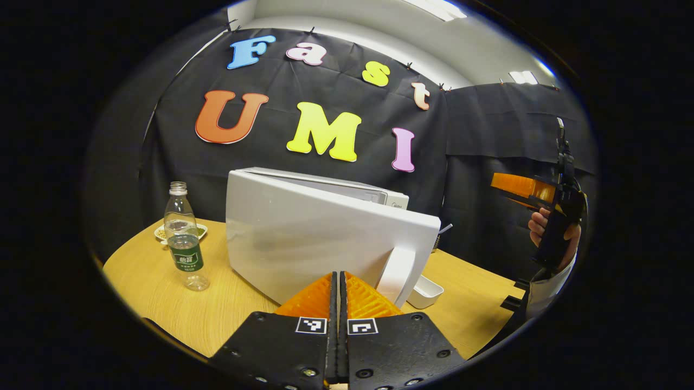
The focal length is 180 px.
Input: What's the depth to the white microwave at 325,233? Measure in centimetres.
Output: 17.1
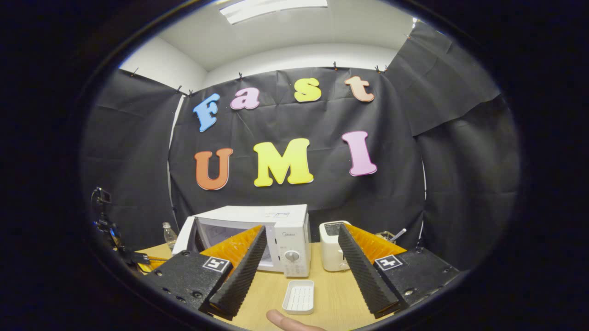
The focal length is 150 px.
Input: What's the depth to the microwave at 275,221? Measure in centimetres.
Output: 41.5
